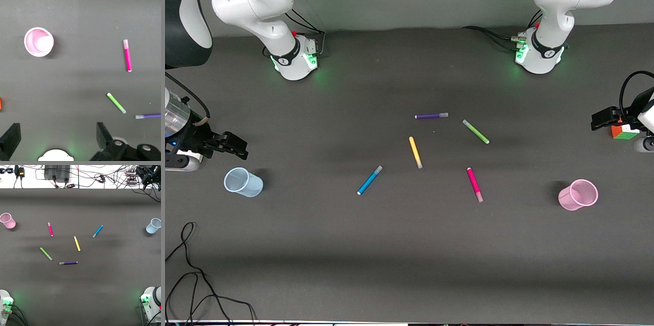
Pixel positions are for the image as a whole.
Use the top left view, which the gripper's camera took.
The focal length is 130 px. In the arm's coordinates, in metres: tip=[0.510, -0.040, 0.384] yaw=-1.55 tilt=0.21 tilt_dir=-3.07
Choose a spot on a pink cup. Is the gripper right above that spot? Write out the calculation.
Pink cup: at (39, 42)
Going straight down, the gripper lands at: (63, 69)
Error right in the picture ≈ -0.090 m
Error up in the picture ≈ 0.108 m
Picture right, in the arm's axes = (cos(yaw), sin(yaw)) = (cos(-1.55), sin(-1.55)) = (0.021, -1.000)
Picture up, in the arm's axes = (-sin(yaw), cos(yaw)) = (1.000, 0.021)
Move = error right * picture right + error up * picture up = -0.090 * (0.021, -1.000) + 0.108 * (1.000, 0.021) = (0.106, 0.092) m
New position = tip + move = (0.510, -0.040) + (0.106, 0.092) = (0.616, 0.052) m
Length of the move = sqrt(0.106^2 + 0.092^2) = 0.140 m
Lined up (within 0.02 m)? 0.140 >= 0.02, so no
